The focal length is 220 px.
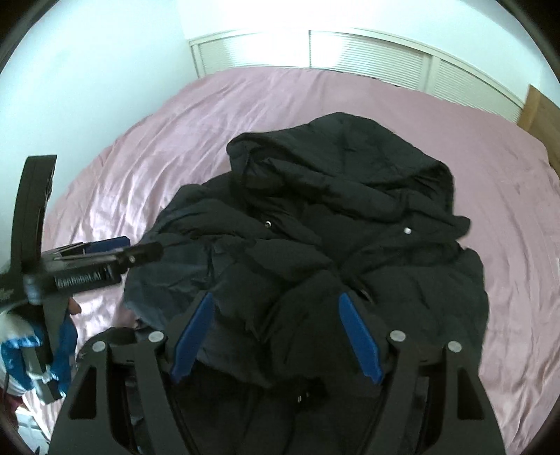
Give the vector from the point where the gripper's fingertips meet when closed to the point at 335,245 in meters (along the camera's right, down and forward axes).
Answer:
(0.084, -0.021, 0.176)

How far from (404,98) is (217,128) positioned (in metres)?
0.708

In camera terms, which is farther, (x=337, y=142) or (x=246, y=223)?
(x=337, y=142)

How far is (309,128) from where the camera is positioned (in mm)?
438

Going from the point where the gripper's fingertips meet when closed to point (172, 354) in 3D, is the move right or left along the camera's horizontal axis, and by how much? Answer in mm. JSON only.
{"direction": "left", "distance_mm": 41}

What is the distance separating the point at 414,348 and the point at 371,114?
686mm

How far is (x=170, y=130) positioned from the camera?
0.581 metres

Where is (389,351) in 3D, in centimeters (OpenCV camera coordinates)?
(4.4, 4.6, 6.7)

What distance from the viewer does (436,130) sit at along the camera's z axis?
0.492 metres

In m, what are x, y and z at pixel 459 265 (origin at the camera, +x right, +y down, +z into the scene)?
(0.267, 0.045, 0.229)

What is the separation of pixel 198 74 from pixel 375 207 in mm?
1593

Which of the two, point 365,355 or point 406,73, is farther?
point 406,73

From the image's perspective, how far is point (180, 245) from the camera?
0.295 metres

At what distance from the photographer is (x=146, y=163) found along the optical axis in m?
0.489

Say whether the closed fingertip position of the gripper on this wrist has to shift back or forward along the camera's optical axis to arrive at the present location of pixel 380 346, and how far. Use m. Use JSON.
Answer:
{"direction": "back", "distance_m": 0.061}

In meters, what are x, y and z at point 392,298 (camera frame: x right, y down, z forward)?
(0.135, 0.074, 0.218)

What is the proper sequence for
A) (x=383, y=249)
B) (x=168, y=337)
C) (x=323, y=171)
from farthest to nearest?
(x=323, y=171) > (x=383, y=249) > (x=168, y=337)

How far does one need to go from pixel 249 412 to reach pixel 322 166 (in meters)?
0.401

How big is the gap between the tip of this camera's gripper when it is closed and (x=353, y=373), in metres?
0.145

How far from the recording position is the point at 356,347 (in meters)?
0.084

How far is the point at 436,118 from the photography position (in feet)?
1.716

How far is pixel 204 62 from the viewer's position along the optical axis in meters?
1.071

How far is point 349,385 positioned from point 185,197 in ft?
1.201

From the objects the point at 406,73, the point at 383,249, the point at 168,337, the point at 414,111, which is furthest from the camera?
the point at 406,73

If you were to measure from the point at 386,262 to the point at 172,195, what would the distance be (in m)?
0.417

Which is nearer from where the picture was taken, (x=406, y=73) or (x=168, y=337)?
(x=168, y=337)

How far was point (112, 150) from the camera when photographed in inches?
22.23
